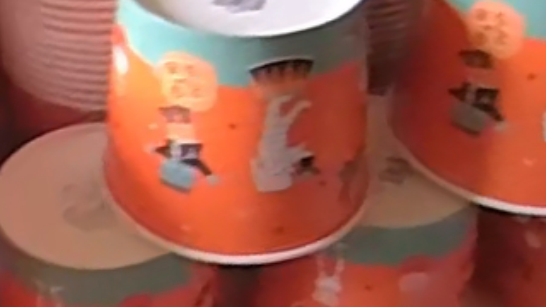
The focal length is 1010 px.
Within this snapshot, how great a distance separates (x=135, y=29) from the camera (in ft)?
1.68

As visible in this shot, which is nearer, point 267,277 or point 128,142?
point 128,142

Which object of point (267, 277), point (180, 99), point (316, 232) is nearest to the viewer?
point (180, 99)

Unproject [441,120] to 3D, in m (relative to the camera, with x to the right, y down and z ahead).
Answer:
(0.098, -0.020, 0.606)

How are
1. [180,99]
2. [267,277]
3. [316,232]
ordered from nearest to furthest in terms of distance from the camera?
[180,99], [316,232], [267,277]

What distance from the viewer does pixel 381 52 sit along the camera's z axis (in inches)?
27.60

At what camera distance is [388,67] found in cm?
69.4

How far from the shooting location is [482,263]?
2.303 ft

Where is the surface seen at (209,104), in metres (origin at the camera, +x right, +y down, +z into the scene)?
(-0.032, -0.024, 0.503)

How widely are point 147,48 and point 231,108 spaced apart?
5.3 centimetres

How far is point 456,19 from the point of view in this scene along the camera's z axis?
1.903 feet

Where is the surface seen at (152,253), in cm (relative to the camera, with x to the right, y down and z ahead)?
(-6.6, 5.5, 55.5)

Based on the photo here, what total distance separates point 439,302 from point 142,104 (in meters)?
0.24

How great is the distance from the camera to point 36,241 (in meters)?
0.57

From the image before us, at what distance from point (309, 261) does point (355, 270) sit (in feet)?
0.10

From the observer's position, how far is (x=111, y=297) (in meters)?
0.56

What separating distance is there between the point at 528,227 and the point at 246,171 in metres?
0.23

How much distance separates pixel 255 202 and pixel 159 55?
0.309ft

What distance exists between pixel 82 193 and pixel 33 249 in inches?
2.66

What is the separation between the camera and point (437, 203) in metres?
0.61

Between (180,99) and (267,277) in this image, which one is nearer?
(180,99)

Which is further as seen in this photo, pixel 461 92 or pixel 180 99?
pixel 461 92

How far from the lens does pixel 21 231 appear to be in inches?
22.42
